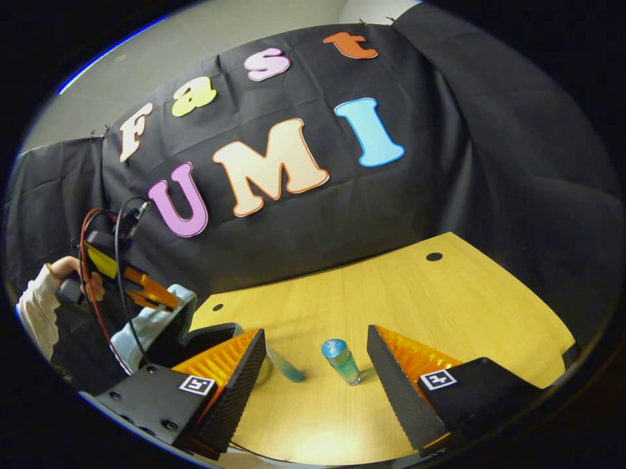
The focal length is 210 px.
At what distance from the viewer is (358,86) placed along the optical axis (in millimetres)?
575

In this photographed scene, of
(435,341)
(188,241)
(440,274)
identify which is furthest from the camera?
(188,241)

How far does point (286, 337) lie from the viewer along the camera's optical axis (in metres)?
0.494

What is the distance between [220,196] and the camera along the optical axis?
0.735 metres

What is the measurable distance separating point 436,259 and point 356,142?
1.681 ft

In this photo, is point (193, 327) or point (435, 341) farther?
point (193, 327)

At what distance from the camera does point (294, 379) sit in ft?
1.033

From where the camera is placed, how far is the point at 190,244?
32.15 inches

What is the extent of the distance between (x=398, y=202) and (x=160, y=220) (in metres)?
1.018

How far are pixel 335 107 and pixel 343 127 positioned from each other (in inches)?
3.72

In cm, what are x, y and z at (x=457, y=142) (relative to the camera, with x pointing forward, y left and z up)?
(59.6, -55.9, 41.1)

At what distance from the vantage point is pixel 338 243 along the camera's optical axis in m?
0.757

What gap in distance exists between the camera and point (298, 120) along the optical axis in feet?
2.080

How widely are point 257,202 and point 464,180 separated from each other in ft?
2.624

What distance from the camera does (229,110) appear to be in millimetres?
629

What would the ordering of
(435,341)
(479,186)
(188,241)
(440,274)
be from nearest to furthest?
(435,341)
(440,274)
(479,186)
(188,241)

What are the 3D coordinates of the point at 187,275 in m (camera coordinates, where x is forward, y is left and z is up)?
(0.880, 0.617, -0.225)

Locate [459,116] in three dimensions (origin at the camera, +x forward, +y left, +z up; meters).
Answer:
(0.560, -0.593, 0.552)

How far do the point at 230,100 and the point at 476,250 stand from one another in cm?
107.4

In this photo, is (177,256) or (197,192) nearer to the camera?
(197,192)

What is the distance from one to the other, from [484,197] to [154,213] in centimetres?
145.4

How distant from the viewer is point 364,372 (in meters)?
0.309

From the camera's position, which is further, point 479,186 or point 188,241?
point 188,241
